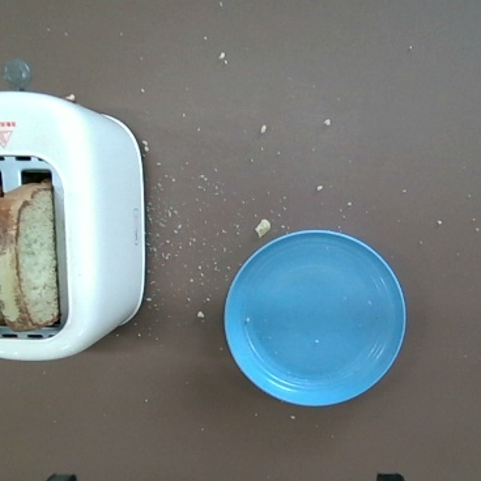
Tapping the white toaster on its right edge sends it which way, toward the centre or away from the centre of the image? Away from the centre.
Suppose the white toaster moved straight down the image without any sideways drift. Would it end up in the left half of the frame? Yes.
